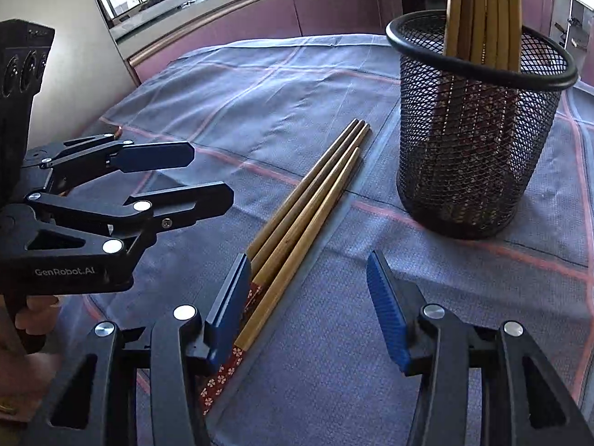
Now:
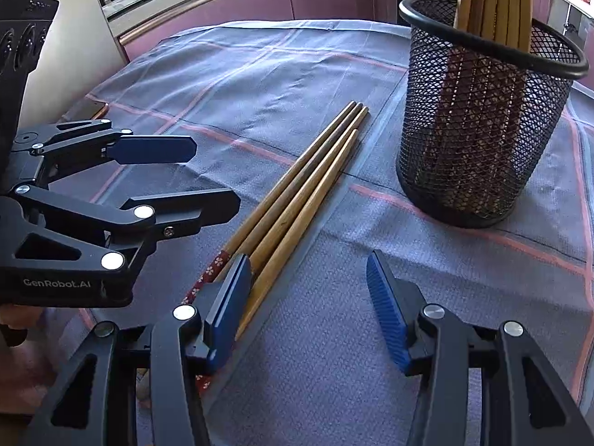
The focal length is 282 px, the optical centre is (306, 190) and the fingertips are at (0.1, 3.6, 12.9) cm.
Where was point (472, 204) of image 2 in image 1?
[469, 217]
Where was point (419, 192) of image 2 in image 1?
[418, 207]
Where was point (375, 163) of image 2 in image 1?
[377, 179]
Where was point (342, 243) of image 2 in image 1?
[344, 259]
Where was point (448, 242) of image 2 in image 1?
[447, 254]
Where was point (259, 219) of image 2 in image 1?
[266, 238]
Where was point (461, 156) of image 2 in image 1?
[456, 172]
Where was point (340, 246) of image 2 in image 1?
[342, 262]
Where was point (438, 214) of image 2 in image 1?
[437, 227]
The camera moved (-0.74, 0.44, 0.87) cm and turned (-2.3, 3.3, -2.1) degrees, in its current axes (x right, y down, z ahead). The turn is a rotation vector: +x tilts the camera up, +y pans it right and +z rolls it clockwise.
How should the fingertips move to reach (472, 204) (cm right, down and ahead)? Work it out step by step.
Match in image 1: (469, 217)
Lens distortion: large, but it has little effect on this depth
Without the rotation = (469, 217) rotated by (2.3, -3.3, 2.1) degrees = (447, 210)
Parallax in x = 447 - 472 = -25 px
Pixels from centre = 447 - 306 = 141 px
Depth = (focal length * move right - pixels from centre * move ahead) / parallax = (282 * (-0.74) - 141 * 0.87) / (-25) = (-208.68 - 122.67) / (-25) = -331.35 / (-25) = 13.3 cm
Right of the camera: about 8.9 cm
Down from the camera: about 0.8 cm
Offset = (right, down, depth) - fingertips = (8.9, 0.8, 13.3) - (0.1, 3.6, 12.9) = (8.8, -2.8, 0.4) cm
Between the fingers? no
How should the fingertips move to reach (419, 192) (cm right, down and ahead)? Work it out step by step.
Match in image 1: (418, 207)
Lens distortion: small
Without the rotation = (418, 207) rotated by (2.3, -3.3, 2.1) degrees = (399, 199)
Parallax in x = 399 - 419 = -20 px
Pixels from centre = 399 - 306 = 93 px
Depth = (focal length * move right - pixels from centre * move ahead) / parallax = (282 * (-0.74) - 93 * 0.87) / (-20) = (-208.68 - 80.91) / (-20) = -289.59 / (-20) = 14.5 cm
Right of the camera: about 6.1 cm
Down from the camera: about 0.1 cm
Offset = (right, down, depth) - fingertips = (6.1, 0.1, 14.5) - (0.1, 3.6, 12.9) = (6.0, -3.5, 1.6) cm
Between the fingers? no
